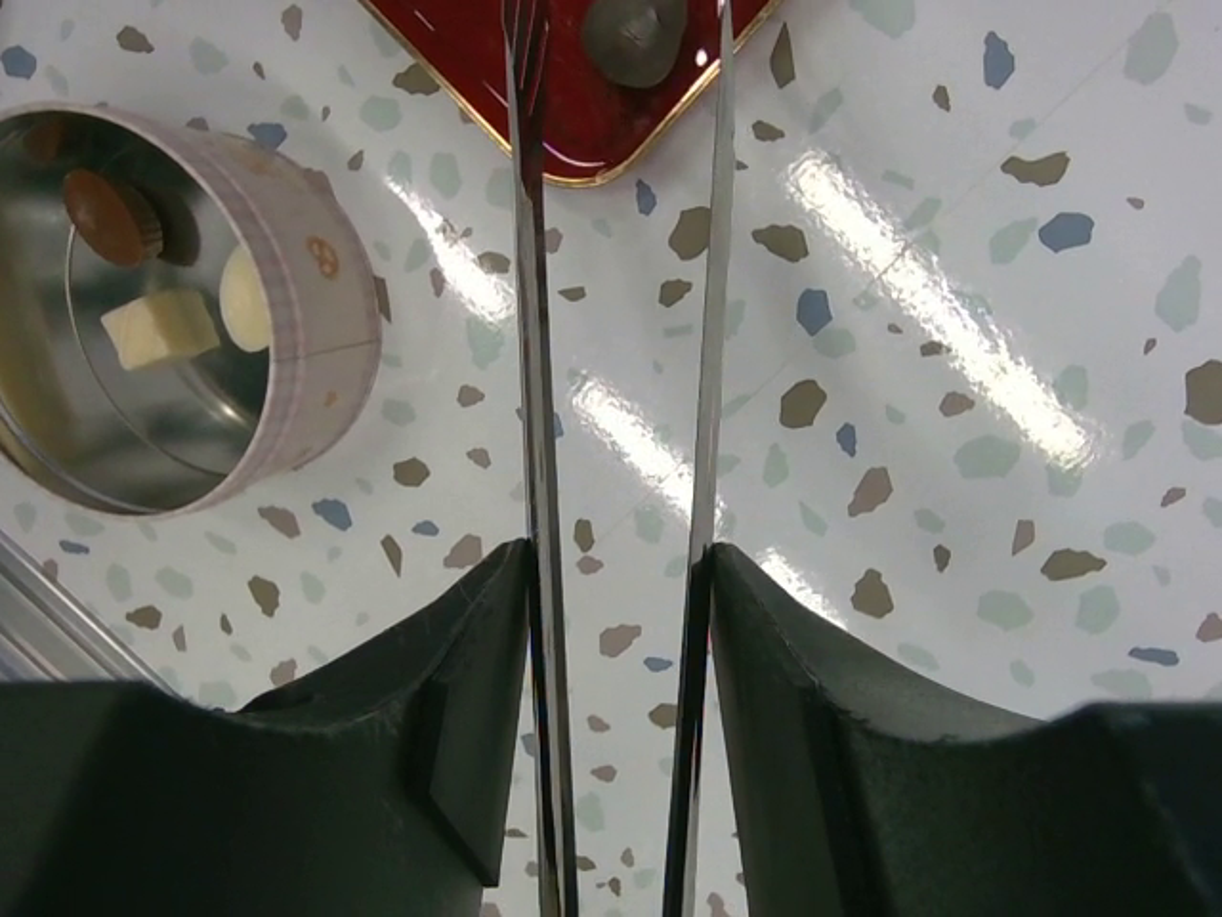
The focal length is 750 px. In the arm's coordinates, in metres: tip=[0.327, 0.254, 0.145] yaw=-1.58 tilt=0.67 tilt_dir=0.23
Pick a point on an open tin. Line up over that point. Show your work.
Open tin: pixel (308, 325)
Going straight down, the gripper lands at: (689, 438)
Offset right in the image ≈ -0.120 m
Offset up in the image ≈ 0.041 m
Image right, in the arm's axes = (cos(yaw), sin(yaw)) = (cos(-1.58), sin(-1.58)) = (-0.009, -1.000)
Image up, in the arm's axes = (-sin(yaw), cos(yaw)) = (1.000, -0.009)
Move = offset right · image right + offset up · image up = -0.120 · (-0.009, -1.000) + 0.041 · (1.000, -0.009) = (0.042, 0.120) m
Goal = tip + move = (0.327, 0.254) + (0.042, 0.120) = (0.369, 0.374) m
Distance to move = √(0.042² + 0.120²) = 0.127 m
Lined up to begin with (within 0.02 m)? 0.127 ≥ 0.02, so no
